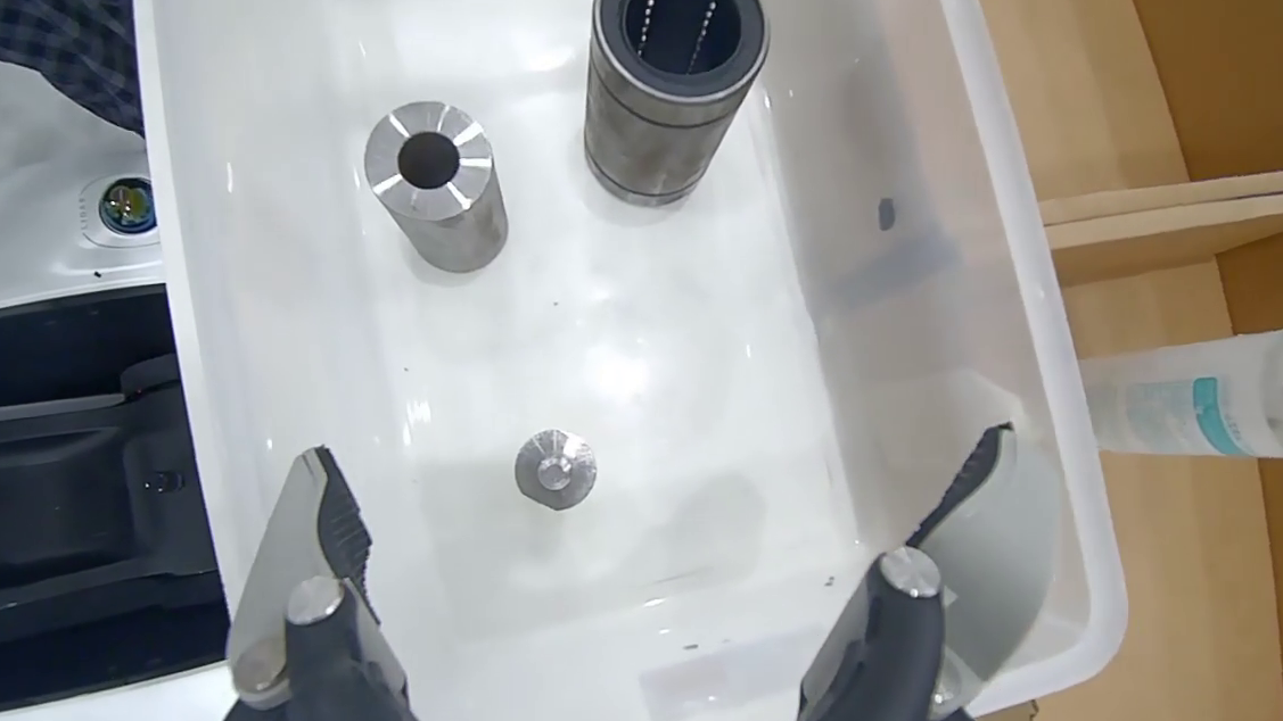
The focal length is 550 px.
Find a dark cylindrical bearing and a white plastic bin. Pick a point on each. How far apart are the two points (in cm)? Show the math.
Dark cylindrical bearing: pixel (669, 96), depth ≈ 14.8 cm
White plastic bin: pixel (983, 119), depth ≈ 12.9 cm
Difference across the image ≈ 7.9 cm
Depth difference = 14.8 - 12.9 = 1.9 cm
Distance = sqrt(difference across the image^2 + depth difference^2) = sqrt(7.9^2 + 1.9^2) = 8.1 cm
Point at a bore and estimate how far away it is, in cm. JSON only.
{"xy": [437, 176], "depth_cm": 17.2}
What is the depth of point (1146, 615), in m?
0.229
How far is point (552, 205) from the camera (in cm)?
21.5
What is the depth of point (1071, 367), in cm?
12.8
